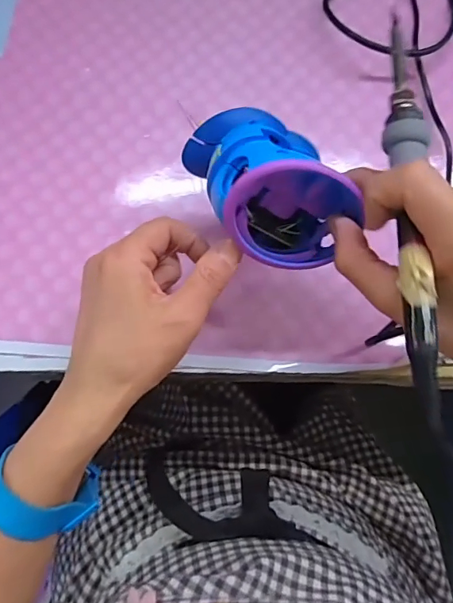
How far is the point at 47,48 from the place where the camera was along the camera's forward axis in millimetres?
370

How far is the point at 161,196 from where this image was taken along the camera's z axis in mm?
349

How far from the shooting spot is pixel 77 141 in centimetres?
35.8

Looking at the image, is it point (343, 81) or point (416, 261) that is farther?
point (343, 81)

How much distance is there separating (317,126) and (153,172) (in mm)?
139

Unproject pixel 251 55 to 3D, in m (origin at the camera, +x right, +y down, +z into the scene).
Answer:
(0.021, -0.214, 0.375)

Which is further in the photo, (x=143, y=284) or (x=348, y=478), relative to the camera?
(x=348, y=478)

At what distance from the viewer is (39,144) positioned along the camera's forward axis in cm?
35.7

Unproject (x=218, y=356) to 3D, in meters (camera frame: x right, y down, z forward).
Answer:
(-0.006, 0.038, 0.338)

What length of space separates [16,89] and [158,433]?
345 mm

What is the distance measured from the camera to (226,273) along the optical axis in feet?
0.841

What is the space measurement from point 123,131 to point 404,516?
0.427 meters

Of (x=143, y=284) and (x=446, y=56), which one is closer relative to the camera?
(x=143, y=284)

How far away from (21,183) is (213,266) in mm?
195

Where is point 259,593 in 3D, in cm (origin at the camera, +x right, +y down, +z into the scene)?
(2.1, 18.0, 31.1)

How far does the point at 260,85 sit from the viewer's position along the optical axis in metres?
0.369

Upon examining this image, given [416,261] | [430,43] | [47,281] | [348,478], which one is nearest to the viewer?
[416,261]

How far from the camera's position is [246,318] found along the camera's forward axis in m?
0.343

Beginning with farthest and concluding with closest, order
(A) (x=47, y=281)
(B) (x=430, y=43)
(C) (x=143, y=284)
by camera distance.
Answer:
1. (B) (x=430, y=43)
2. (A) (x=47, y=281)
3. (C) (x=143, y=284)

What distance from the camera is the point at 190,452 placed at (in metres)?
0.465

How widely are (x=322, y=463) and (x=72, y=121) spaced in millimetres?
387

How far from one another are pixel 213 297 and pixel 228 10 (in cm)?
28.6

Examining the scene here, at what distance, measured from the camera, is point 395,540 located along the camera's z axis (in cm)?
46.0
